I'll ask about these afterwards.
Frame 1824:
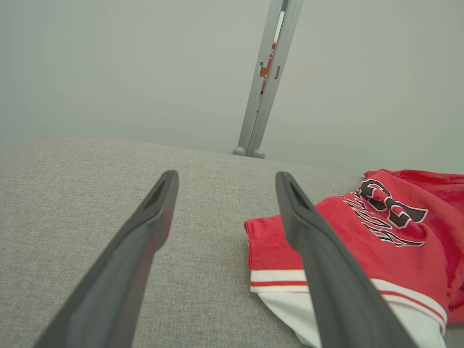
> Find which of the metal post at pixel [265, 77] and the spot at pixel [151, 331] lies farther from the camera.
The metal post at pixel [265, 77].
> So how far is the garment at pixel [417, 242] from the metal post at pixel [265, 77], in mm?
538 millimetres.
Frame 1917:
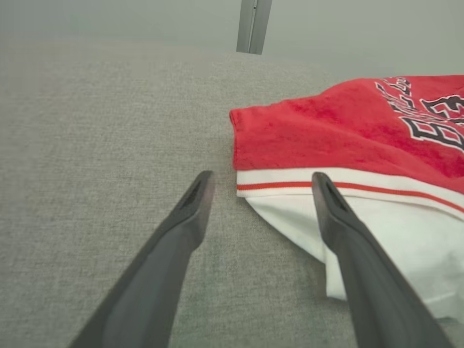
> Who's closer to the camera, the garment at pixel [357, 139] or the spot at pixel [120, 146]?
The garment at pixel [357, 139].
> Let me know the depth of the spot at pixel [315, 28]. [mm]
605 millimetres.
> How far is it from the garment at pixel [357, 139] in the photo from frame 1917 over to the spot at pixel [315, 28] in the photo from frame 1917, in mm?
611 millimetres.
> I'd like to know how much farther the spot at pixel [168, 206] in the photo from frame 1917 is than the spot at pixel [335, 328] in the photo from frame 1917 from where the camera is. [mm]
33 millimetres.
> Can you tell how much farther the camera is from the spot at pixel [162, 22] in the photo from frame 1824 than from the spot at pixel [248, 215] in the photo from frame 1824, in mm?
273 millimetres.
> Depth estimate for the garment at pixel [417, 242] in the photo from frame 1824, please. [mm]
254 millimetres.
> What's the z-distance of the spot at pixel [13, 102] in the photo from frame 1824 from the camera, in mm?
616 millimetres.
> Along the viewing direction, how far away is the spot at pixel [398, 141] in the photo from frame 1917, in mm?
169 millimetres.
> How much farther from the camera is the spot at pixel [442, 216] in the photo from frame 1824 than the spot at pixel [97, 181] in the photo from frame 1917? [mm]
114 millimetres.
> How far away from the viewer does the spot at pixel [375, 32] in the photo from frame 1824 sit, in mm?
617 millimetres.
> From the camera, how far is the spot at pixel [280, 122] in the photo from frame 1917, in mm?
147 millimetres.
